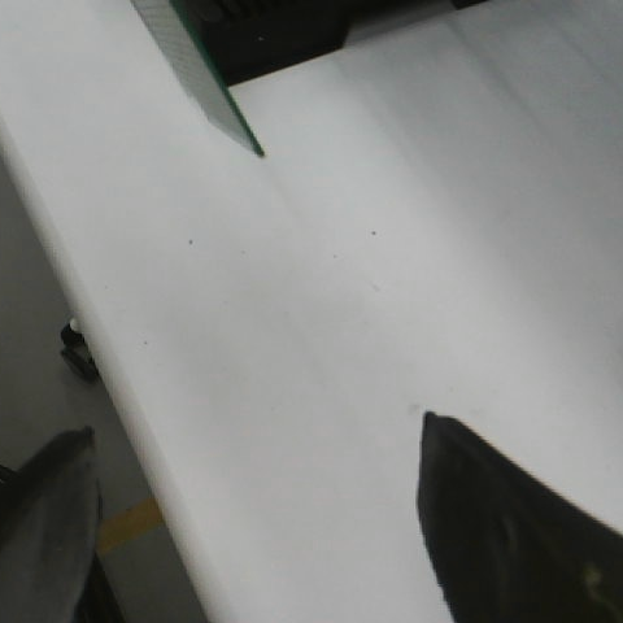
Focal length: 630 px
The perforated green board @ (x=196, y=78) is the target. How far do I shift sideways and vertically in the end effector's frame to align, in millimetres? 26 millimetres left, 62 millimetres up.
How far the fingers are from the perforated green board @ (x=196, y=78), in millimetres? Around 242 millimetres.
